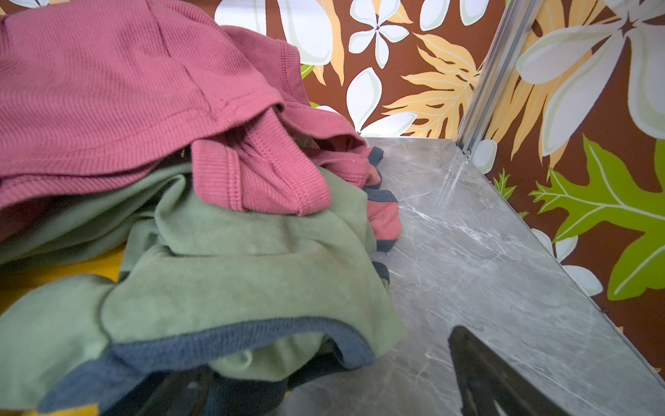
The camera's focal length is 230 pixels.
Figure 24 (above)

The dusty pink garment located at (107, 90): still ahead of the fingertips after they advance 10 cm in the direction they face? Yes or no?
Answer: No.
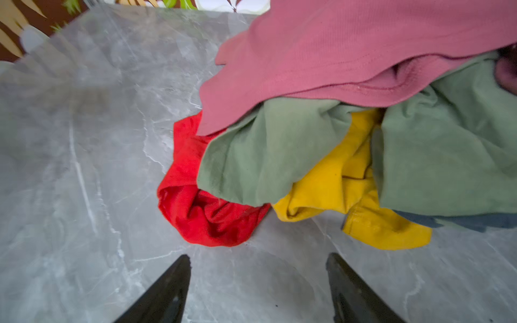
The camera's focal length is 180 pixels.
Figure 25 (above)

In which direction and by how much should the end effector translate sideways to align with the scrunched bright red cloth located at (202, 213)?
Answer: 5.4 cm left.
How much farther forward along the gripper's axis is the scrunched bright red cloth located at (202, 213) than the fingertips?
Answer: Approximately 7.8 cm.
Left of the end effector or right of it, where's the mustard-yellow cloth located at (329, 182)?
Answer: Right.
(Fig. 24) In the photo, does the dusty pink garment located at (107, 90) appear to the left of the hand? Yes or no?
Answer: Yes.
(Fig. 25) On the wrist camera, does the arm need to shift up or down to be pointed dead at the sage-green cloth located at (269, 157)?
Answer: Up.
